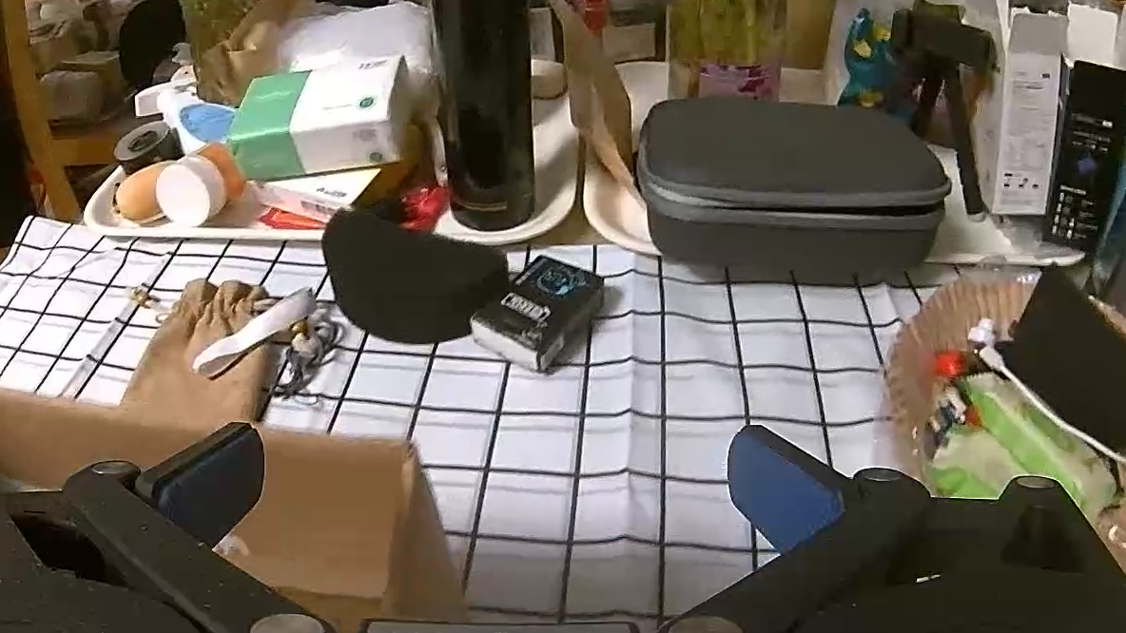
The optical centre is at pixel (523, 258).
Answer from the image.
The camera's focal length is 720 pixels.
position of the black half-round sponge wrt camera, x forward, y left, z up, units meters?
(0.433, 0.058, -0.017)
